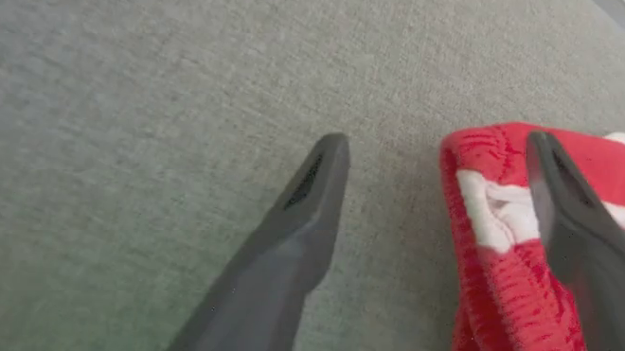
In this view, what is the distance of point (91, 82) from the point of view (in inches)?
4.74

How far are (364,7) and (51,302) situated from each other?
4.81 inches

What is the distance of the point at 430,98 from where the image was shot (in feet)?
0.536

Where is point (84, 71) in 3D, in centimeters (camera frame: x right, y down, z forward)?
(-5.3, -2.5, 12.0)

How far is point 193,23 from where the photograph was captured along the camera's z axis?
134 millimetres

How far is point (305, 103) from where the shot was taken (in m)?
0.142

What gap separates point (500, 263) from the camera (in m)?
0.115

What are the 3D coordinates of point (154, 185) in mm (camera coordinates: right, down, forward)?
(-36, 2, 120)

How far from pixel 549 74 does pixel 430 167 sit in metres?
0.102

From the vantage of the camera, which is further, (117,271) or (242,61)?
(242,61)

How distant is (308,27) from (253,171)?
0.171ft

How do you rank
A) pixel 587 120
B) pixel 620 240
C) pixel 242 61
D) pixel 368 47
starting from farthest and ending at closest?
pixel 587 120 → pixel 368 47 → pixel 242 61 → pixel 620 240

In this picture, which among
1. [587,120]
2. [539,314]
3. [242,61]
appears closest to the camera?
[539,314]

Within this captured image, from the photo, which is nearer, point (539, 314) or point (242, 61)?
point (539, 314)

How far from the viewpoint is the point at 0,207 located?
0.108 m

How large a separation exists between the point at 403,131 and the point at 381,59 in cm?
2.7

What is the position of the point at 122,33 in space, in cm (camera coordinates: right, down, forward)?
(-4.7, -3.6, 12.6)

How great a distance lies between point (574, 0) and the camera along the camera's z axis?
0.257 m

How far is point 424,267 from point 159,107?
8.7 cm

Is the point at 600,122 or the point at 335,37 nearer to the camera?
the point at 335,37

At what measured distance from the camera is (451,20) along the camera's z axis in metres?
0.183

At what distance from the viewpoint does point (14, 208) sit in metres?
0.109
